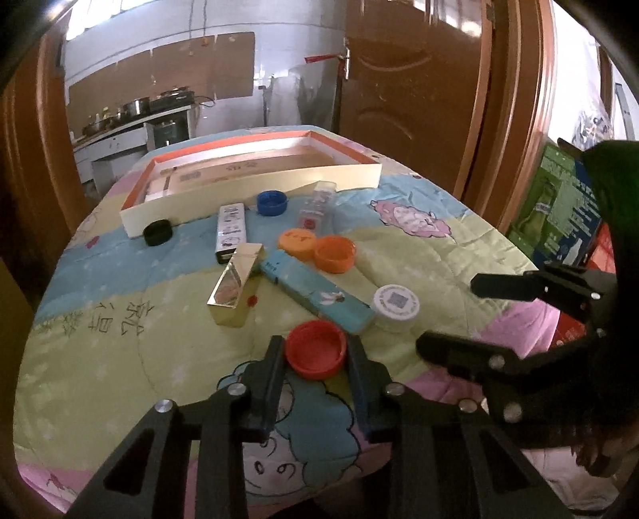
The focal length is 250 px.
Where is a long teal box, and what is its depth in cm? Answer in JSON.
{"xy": [316, 293], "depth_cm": 14.4}
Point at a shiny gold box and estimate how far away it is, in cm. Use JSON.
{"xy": [236, 284], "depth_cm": 13.9}
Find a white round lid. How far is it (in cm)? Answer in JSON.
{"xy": [395, 306], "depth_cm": 13.7}
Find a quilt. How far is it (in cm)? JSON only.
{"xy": [120, 319], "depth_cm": 12.8}
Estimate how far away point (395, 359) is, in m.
0.124
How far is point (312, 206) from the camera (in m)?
0.205
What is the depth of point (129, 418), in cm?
8.5
